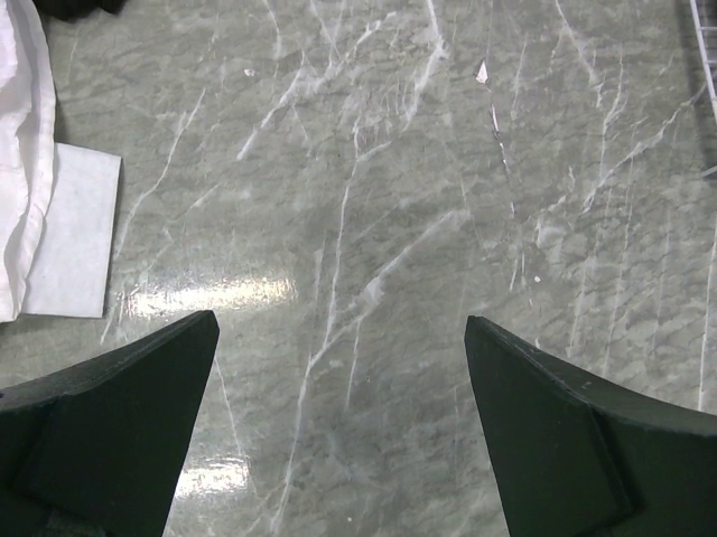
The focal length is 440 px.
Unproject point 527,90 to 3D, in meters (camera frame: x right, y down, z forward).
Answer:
(0.133, -0.142, 0.340)

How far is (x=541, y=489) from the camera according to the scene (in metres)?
0.09

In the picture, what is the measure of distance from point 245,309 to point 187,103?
150 millimetres

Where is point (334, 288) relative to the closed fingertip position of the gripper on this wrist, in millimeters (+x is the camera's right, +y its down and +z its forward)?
(-9, -6, 149)

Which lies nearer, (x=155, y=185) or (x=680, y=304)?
(x=155, y=185)

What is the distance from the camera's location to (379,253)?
0.31 metres

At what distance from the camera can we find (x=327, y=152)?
31.2 cm

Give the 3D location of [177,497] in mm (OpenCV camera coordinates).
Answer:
(-111, 139, 268)

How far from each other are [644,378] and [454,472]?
0.16 meters

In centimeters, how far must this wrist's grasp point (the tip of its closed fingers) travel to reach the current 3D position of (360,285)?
15.2

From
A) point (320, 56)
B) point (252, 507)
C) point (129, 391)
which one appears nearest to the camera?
point (129, 391)

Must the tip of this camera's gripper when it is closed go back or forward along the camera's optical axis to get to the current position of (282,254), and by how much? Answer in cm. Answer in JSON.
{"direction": "forward", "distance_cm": 14.8}

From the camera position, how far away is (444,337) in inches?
11.94

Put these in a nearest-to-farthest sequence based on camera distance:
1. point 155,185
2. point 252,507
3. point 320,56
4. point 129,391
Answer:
point 129,391
point 252,507
point 155,185
point 320,56

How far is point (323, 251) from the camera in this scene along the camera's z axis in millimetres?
301

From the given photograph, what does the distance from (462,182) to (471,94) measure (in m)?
0.07

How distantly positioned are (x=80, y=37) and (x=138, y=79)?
0.164 ft

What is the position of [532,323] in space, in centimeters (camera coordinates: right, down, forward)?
(12.6, 3.8, 31.3)

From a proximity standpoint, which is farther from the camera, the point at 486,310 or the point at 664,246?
the point at 664,246

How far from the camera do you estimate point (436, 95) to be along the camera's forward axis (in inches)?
12.98

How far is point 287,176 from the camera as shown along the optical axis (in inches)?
12.05

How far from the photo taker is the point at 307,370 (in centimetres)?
28.8

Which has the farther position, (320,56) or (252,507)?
(320,56)

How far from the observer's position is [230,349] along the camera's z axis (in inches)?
11.19

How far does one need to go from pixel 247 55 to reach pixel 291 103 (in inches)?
1.91

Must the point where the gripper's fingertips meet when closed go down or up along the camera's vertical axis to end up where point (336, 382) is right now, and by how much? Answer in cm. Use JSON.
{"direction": "down", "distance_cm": 5.5}
